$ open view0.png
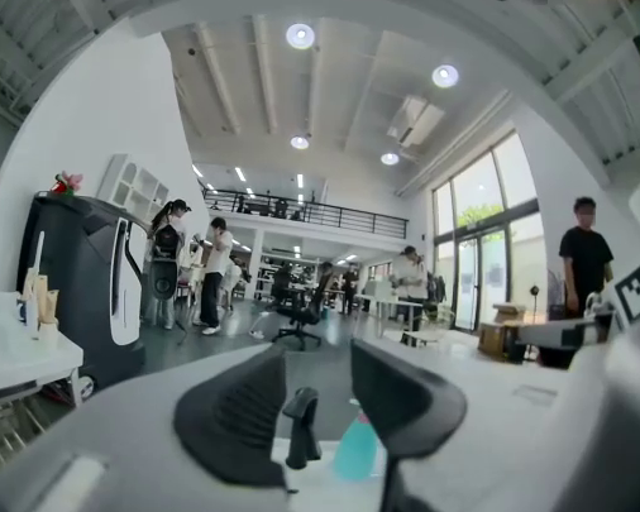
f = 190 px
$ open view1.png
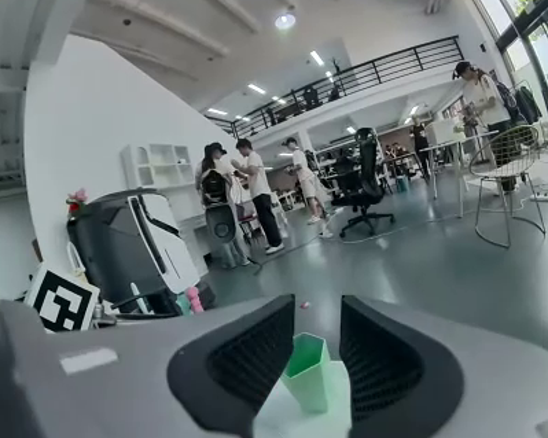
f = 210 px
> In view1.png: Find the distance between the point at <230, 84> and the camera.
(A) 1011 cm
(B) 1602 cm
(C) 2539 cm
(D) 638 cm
D
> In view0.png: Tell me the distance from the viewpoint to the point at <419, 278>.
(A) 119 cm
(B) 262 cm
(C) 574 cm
B
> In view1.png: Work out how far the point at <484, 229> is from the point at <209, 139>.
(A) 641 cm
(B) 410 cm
B
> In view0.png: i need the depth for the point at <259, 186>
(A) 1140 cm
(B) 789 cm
B
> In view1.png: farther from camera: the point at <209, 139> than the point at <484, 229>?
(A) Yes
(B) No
A
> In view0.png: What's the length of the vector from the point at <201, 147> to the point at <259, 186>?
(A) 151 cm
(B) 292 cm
B
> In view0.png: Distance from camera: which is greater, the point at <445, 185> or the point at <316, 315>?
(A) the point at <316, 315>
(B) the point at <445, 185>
B
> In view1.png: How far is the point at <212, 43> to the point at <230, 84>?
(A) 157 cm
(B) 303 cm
A
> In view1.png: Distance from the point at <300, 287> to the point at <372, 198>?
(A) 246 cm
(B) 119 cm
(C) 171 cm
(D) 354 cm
B
